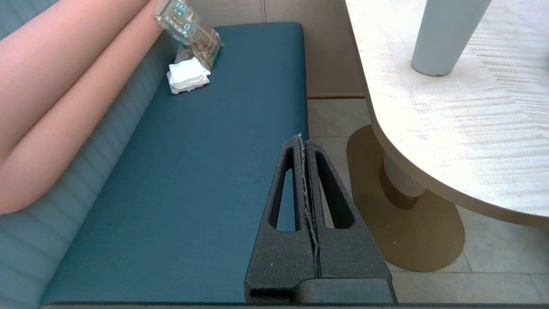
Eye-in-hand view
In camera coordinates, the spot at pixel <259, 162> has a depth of sixty-nine centimetres.
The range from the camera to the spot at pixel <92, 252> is fifty-five centimetres.
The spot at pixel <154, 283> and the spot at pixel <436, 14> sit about sixty-two centimetres from each other.
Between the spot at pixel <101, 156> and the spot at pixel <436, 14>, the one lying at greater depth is the spot at pixel <101, 156>.
